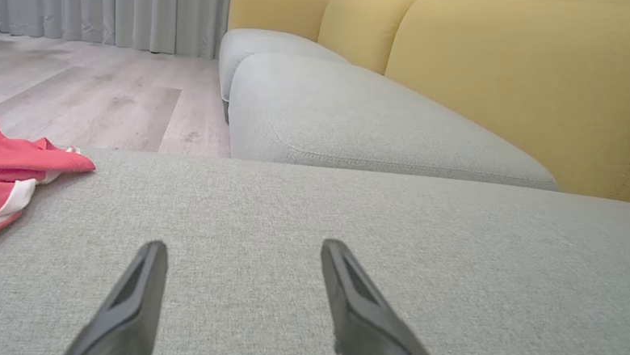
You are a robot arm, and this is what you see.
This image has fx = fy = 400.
depth from camera for the surface at x=195, y=145 -> Roughly 151.5 cm
What's the camera's distance to the surface at x=152, y=6? -> Roughly 332.9 cm
what is distance of the surface at x=623, y=243 to the camera -> Roughly 42.5 cm
Which is farther from the spot the photo was taken from, the surface at x=312, y=225 or the surface at x=58, y=277? -> The surface at x=312, y=225
Is the surface at x=207, y=8 more remote from the camera than the surface at x=511, y=68? -> Yes
